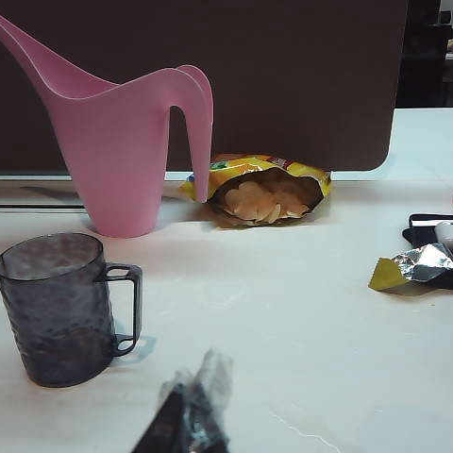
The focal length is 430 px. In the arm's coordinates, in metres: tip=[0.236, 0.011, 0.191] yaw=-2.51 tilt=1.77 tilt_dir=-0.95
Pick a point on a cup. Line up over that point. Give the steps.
Cup: at (52, 277)
Spot straight below the gripper: below the image
Gap right in the image ≈ -0.117 m
Gap up in the image ≈ 0.184 m
Image right, in the arm's axes = (cos(yaw), sin(yaw)) = (cos(-2.51), sin(-2.51)) = (-0.807, -0.590)
Image up, in the arm's axes = (-sin(yaw), cos(yaw)) = (0.590, -0.807)
Move = gap right * image right + gap up * image up = -0.117 * (-0.807, -0.590) + 0.184 * (0.590, -0.807) = (0.203, -0.079) m
Target = tip + move = (0.236, 0.011) + (0.203, -0.079) = (0.439, -0.068) m
Length of the move = sqrt(0.203^2 + (-0.079)^2) = 0.218 m
Lined up before the move (within 0.02 m)? 0.218 >= 0.02, so no
